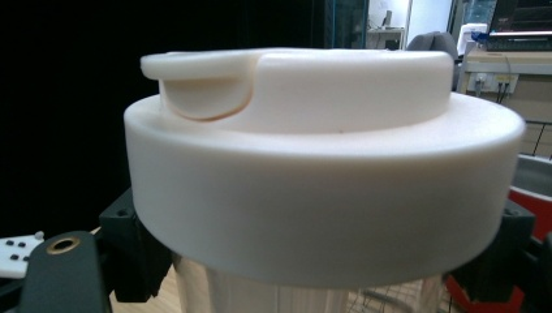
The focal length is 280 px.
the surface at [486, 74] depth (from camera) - 1.22 metres.
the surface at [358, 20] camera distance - 1.69 metres.
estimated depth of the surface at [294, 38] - 1.36 metres.
